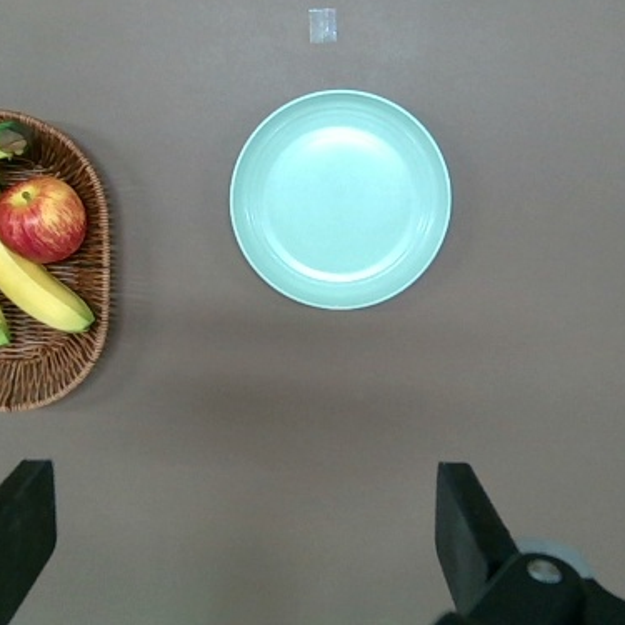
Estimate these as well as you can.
Query: If the image were mistakenly rotated 180 degrees, which side of centre would the red-yellow apple land on, right or left?
A) left B) right
Result: B) right
Query: If you swept your gaze across the photo from one side edge to the other, which edge, right or left, should you start from to reach the red-yellow apple as early as possible?
A) right B) left
Result: B) left
